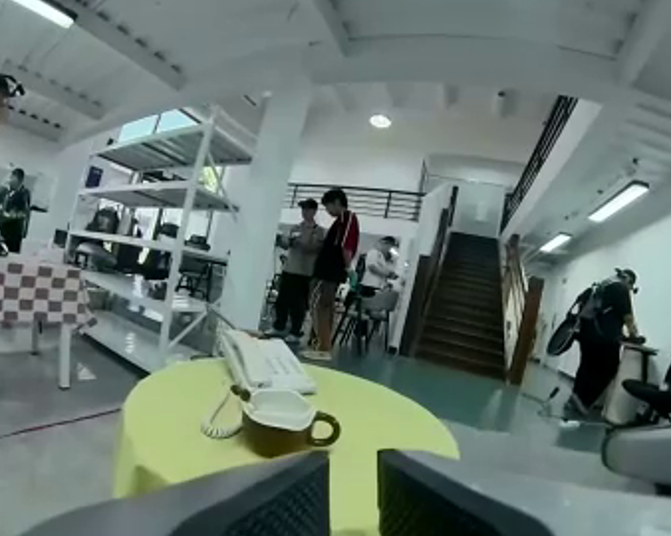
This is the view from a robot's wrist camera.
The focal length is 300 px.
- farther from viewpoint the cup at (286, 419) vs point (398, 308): point (398, 308)
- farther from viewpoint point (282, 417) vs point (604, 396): point (604, 396)
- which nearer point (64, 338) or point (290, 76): point (64, 338)
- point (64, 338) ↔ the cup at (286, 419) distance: 1.87 m
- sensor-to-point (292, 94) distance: 2.19 m
